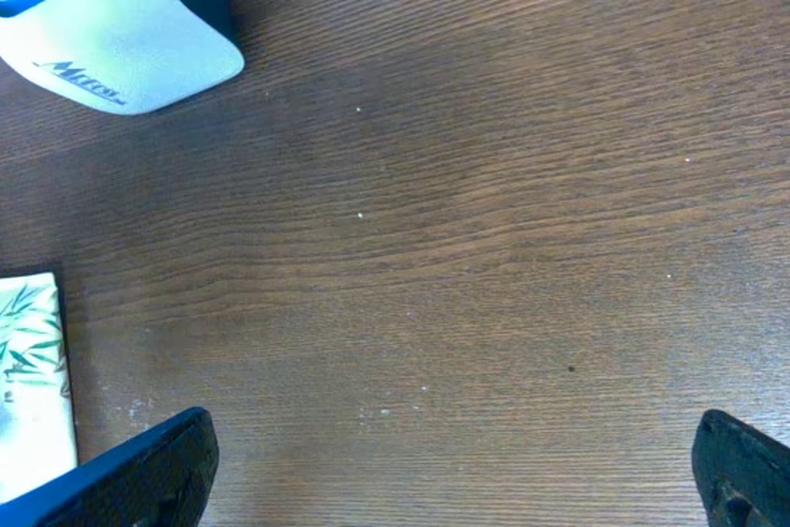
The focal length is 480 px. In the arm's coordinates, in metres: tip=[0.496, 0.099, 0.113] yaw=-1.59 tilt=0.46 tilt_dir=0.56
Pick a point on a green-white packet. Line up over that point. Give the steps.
Green-white packet: pixel (29, 410)
Spot straight below the gripper: (521, 329)
Offset right in the picture ≈ -0.266 m
Offset up in the picture ≈ -0.057 m
Picture right, in the arm's axes = (cos(yaw), sin(yaw)) = (cos(-1.59), sin(-1.59)) = (-0.019, -1.000)
Picture up, in the arm's axes = (-sin(yaw), cos(yaw)) = (1.000, -0.019)
Move = offset right × picture right + offset up × picture up = -0.266 × (-0.019, -1.000) + (-0.057) × (1.000, -0.019) = (-0.052, 0.267) m
Goal = tip + move = (0.496, 0.099) + (-0.052, 0.267) = (0.444, 0.366) m
Distance to move = √((-0.052)² + 0.267²) = 0.272 m
Lined up to begin with (within 0.02 m)? 0.272 ≥ 0.02, so no
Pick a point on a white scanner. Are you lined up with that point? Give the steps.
White scanner: pixel (123, 56)
Spot straight below the gripper: (521, 329)
Offset right in the picture ≈ -0.165 m
Offset up in the picture ≈ 0.116 m
Picture right, in the arm's axes = (cos(yaw), sin(yaw)) = (cos(-1.59), sin(-1.59)) = (-0.019, -1.000)
Picture up, in the arm's axes = (-sin(yaw), cos(yaw)) = (1.000, -0.019)
Move = offset right × picture right + offset up × picture up = -0.165 × (-0.019, -1.000) + 0.116 × (1.000, -0.019) = (0.119, 0.163) m
Goal = tip + move = (0.496, 0.099) + (0.119, 0.163) = (0.615, 0.262) m
Distance to move = √(0.119² + 0.163²) = 0.202 m
Lined up (within 0.02 m)? 0.202 ≥ 0.02, so no
